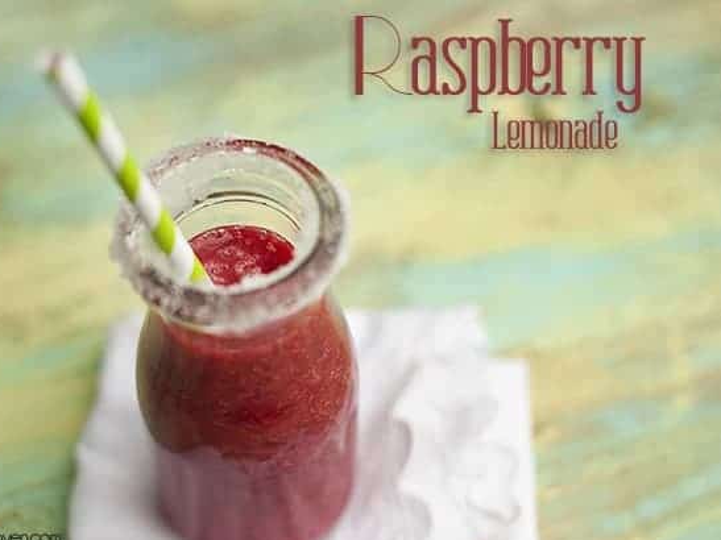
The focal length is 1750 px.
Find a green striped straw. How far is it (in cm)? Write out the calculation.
Position in the image: (124, 166)
Edges: (53, 53), (203, 285)
Size in pixels = √((203 − 53)² + (285 − 53)²) = 276 px
Actual size ≈ 6.7 cm
Distance from the camera = focal length × actual size ÷ size in pixels = 1750 × 6.7 ÷ 276 = 42.5 cm
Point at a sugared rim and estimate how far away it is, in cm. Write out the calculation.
Position in the image: (264, 287)
Edges: (124, 274), (346, 227)
Size in pixels = √((346 − 124)² + (274 − 227)²) = 227 px
Actual size ≈ 5.8 cm
Distance from the camera = focal length × actual size ÷ size in pixels = 1750 × 5.8 ÷ 227 = 44.7 cm
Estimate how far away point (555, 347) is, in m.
0.595
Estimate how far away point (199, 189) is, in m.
0.487
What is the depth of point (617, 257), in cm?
61.7
